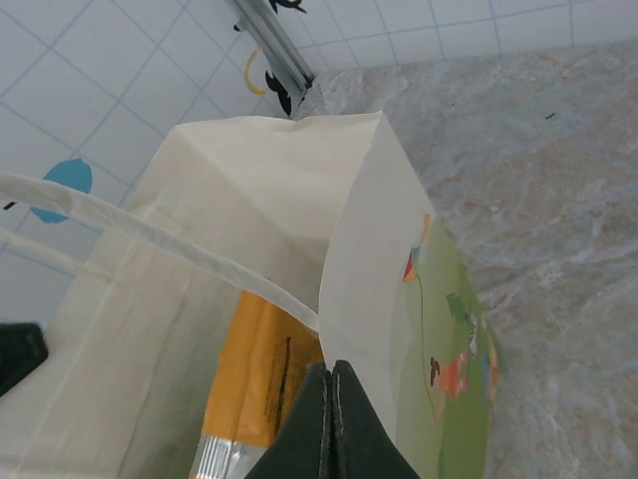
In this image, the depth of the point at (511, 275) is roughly 34 centimeters.
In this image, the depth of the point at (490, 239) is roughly 37 centimeters.
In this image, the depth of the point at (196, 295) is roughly 20 centimeters.
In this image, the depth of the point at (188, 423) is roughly 20 centimeters.
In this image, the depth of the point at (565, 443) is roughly 27 centimeters.
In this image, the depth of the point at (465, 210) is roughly 39 centimeters.
